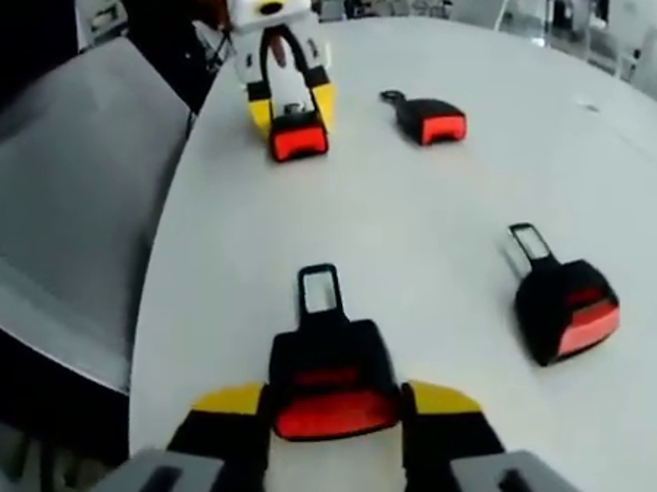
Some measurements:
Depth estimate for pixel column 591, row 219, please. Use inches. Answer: 7.1in.
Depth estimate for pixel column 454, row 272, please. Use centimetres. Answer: 16.7cm.
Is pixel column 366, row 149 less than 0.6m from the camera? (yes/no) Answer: Yes.
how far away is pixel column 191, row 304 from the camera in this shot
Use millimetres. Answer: 175mm.
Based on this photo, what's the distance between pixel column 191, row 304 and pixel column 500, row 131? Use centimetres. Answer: 32.9cm.
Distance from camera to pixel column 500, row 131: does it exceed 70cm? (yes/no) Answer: No.
